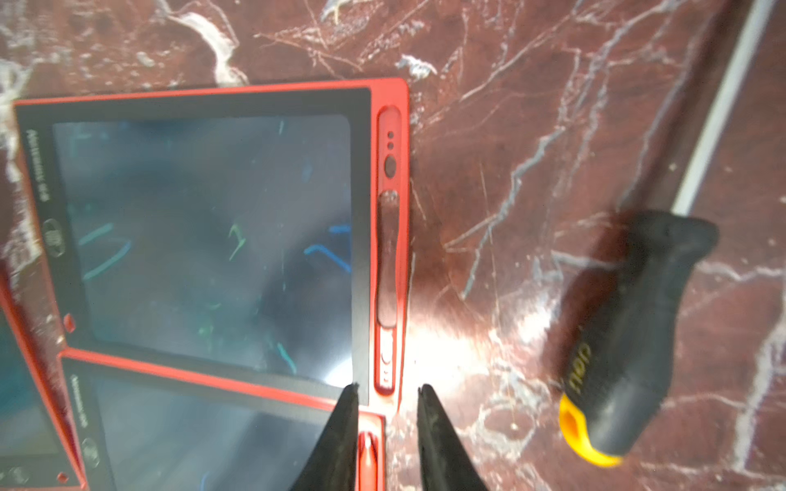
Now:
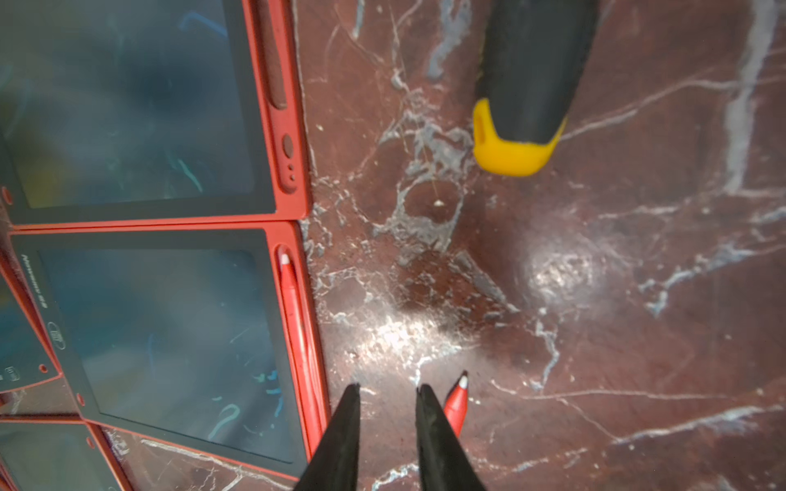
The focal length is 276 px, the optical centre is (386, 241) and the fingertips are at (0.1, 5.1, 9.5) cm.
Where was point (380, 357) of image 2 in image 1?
out of view
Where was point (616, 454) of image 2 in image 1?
out of view
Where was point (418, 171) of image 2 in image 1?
[500, 400]
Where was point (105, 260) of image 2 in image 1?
[172, 402]
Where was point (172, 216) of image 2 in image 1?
[259, 383]
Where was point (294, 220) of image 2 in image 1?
[383, 415]
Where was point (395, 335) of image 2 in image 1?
out of view
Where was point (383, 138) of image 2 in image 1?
[474, 371]
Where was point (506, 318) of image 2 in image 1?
out of view
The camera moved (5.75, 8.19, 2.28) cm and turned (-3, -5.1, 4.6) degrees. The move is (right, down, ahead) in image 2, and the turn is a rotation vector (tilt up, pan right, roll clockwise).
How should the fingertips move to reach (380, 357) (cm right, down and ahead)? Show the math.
Match in image 1: out of view, so can't triangulate
Depth: about 12.9 cm
Right of the camera: about -0.2 cm
Down from the camera: about 5.0 cm
From the fingertips = (right, down, depth) - fingertips = (-0.2, 5.0, 12.9) - (0.1, 5.1, 9.5) = (-0.3, -0.1, 3.4) cm
Between the fingers? no
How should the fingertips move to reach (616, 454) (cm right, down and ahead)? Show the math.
Match in image 1: out of view, so can't triangulate
Depth: about 10.8 cm
Right of the camera: about 9.0 cm
Down from the camera: about 7.8 cm
From the fingertips = (right, down, depth) - fingertips = (9.0, 7.8, 10.8) - (0.1, 5.1, 9.5) = (8.9, 2.7, 1.3) cm
Between the fingers? no
